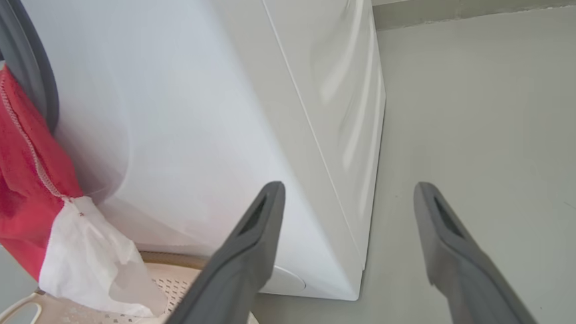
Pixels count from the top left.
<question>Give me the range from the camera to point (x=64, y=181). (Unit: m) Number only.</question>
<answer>0.298</answer>
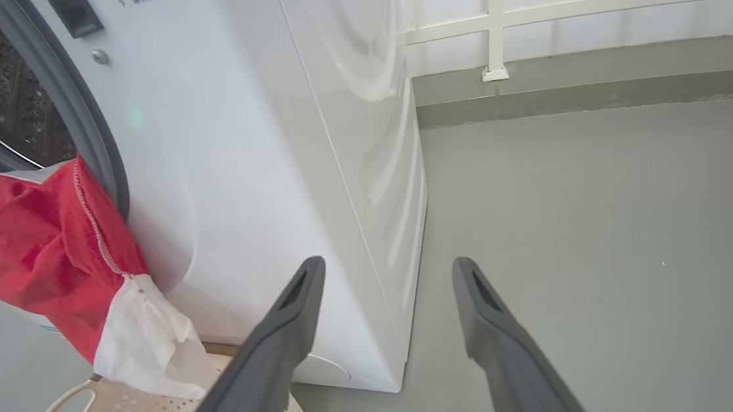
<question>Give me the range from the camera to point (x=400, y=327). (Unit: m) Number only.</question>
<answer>0.424</answer>
